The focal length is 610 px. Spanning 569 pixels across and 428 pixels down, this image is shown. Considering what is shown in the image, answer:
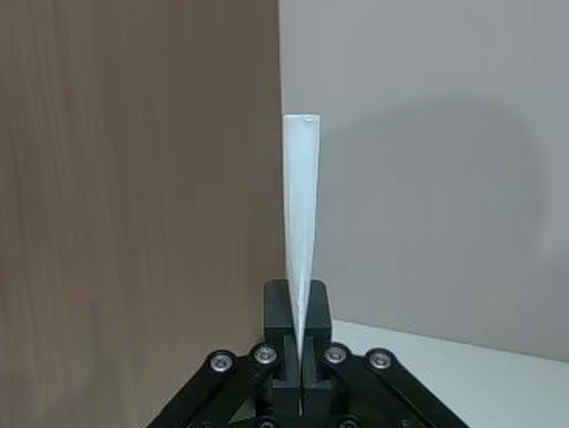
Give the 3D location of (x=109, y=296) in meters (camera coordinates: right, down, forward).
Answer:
(-0.117, 0.055, 0.411)

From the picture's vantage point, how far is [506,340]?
67.4 cm

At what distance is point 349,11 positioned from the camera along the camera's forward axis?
0.58 m

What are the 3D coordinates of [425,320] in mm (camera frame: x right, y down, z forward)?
(158, 118, 698)

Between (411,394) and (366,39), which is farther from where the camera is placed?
(366,39)

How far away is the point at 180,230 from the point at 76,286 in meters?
0.12

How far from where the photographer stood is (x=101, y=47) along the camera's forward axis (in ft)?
1.19

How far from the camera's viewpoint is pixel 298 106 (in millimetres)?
643

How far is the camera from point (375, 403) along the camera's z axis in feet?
0.50

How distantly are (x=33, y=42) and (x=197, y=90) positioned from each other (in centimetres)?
17.7

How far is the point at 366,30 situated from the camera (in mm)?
584

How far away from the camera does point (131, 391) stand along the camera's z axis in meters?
0.45

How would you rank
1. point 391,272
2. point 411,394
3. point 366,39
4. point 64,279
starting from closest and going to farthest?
point 411,394 → point 64,279 → point 366,39 → point 391,272

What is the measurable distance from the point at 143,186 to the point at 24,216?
110mm

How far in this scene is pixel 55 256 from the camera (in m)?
0.36

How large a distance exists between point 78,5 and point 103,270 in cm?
16.8

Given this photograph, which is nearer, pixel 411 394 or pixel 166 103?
pixel 411 394

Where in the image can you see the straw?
[303,225]
